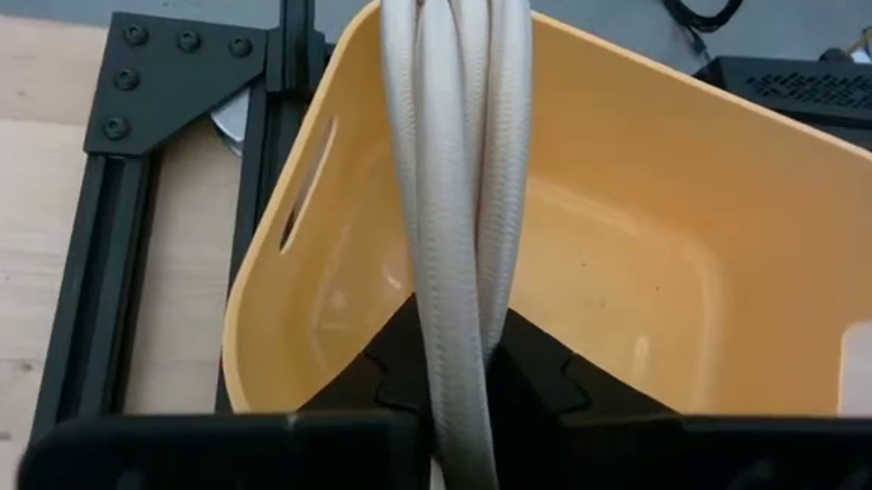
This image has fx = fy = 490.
Question: Looking at the gripper, is the basket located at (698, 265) off to its left or its right?
Answer: Right.

Question: What is the remaining forward travel for the fingers to reach the basket?
Answer: About 10.8 centimeters.

